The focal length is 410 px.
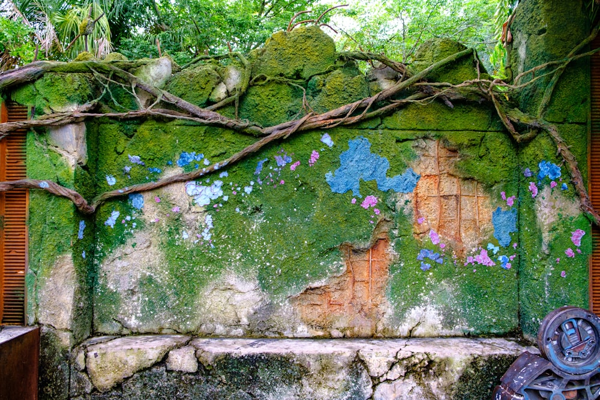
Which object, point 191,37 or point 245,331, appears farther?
point 191,37

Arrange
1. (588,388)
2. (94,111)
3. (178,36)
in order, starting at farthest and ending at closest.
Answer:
(178,36), (94,111), (588,388)

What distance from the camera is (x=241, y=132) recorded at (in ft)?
8.07

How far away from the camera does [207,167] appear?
2.44 m

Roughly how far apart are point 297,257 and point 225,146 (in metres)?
0.80

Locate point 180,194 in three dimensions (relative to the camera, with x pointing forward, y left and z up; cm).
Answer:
(245, 72, 4)

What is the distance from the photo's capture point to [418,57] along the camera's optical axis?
2.60 metres

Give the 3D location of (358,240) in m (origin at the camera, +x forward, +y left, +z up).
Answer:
(2.43, -0.35, -0.24)

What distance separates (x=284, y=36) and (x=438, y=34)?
626 centimetres

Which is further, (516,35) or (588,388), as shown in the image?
(516,35)

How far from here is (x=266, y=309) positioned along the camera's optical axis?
96.3 inches

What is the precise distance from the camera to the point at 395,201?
2.47 m

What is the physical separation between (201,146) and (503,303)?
81.1 inches

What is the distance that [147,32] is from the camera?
7605 millimetres

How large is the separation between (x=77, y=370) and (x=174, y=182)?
1.16 metres

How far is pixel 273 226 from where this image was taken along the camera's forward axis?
96.3 inches

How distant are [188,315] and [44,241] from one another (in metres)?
0.90

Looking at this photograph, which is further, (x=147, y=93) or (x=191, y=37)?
(x=191, y=37)

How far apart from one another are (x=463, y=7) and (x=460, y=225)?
23.8ft

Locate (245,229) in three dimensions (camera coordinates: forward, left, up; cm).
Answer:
(245, 33, -18)

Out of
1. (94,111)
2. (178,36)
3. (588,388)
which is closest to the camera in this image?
(588,388)

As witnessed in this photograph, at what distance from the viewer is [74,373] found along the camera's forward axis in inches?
87.8

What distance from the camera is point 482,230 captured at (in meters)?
2.48
